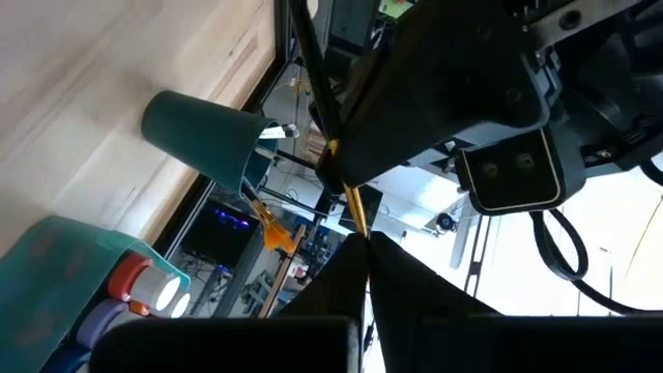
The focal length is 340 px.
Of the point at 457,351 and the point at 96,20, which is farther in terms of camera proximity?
the point at 96,20

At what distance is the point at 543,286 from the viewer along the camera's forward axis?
9.833ft

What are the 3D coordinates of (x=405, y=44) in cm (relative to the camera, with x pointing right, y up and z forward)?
(2.3, 4.8, 11.1)

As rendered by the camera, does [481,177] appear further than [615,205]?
No

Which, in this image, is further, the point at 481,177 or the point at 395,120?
the point at 481,177

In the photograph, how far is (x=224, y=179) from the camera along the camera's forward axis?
0.292 metres

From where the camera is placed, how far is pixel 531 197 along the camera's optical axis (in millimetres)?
165

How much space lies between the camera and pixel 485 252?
3184 millimetres

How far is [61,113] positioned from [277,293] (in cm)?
282.8

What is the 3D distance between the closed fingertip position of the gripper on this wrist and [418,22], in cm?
7.6

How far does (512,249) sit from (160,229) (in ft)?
11.072

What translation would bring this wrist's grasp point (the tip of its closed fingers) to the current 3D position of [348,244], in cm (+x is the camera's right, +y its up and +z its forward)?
(-0.8, 0.3, -1.5)

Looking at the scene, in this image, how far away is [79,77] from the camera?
218mm

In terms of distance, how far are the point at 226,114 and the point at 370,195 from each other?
133.71 inches

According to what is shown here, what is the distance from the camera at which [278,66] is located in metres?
0.552

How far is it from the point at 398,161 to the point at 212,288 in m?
3.162

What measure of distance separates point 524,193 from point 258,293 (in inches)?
151.38

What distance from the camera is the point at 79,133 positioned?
0.237m

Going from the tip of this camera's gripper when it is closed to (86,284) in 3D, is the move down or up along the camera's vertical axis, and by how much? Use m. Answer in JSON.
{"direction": "down", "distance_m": 0.045}

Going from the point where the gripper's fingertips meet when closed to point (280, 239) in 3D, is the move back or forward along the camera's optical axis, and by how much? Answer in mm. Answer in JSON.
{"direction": "forward", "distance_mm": 192}

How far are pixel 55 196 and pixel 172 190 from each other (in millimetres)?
165

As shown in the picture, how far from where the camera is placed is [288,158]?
13.302 ft

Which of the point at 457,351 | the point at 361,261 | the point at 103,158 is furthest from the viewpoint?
the point at 103,158

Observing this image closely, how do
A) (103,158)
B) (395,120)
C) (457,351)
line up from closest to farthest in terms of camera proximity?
(457,351) < (395,120) < (103,158)

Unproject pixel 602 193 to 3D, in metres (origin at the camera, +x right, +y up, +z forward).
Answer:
(2.303, -0.055, 2.888)

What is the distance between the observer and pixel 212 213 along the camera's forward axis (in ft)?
9.321

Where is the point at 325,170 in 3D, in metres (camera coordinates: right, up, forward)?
(-0.004, 0.005, 0.110)
